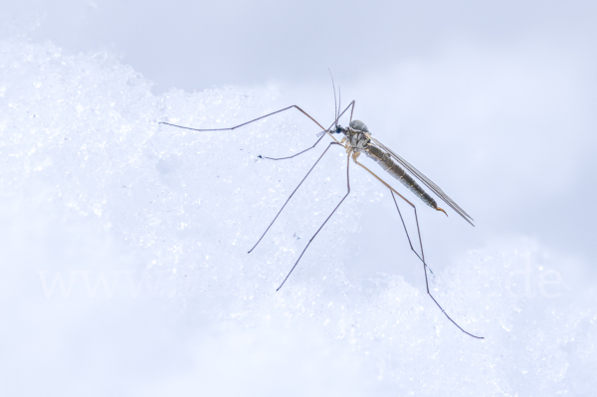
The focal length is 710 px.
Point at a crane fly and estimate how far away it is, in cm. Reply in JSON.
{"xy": [381, 157], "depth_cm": 3.8}
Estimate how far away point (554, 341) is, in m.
0.039
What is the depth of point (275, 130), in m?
0.040
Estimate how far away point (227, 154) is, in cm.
3.8
